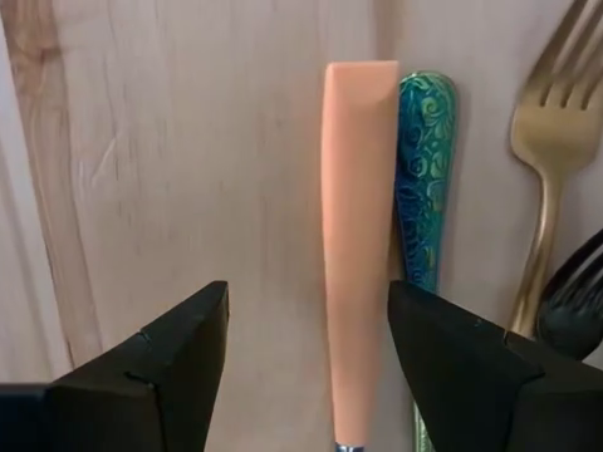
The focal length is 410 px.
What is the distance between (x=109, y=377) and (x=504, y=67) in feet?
0.406

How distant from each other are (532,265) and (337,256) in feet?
0.198

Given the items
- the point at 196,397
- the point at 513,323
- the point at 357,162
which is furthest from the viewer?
the point at 513,323

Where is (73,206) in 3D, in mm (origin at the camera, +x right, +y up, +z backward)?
(-70, 6, -121)

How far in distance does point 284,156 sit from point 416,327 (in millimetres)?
60

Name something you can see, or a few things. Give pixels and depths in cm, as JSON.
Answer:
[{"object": "salmon-orange handle", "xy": [359, 239], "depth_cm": 11.2}, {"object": "teal handle", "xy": [422, 176], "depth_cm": 11.3}]

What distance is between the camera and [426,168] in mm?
113

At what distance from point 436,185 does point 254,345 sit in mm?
75

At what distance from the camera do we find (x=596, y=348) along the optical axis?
130mm

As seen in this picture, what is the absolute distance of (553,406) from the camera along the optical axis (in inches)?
2.17

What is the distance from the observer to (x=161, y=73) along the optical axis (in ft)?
0.376

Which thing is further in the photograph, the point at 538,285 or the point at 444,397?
the point at 538,285

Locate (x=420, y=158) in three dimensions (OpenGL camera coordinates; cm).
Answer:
(3.2, 1.8, -11.2)

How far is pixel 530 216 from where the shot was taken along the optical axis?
0.416 ft

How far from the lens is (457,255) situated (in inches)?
5.05

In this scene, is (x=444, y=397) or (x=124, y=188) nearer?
(x=444, y=397)

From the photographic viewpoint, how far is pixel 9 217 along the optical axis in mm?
121

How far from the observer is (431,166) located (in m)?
0.113
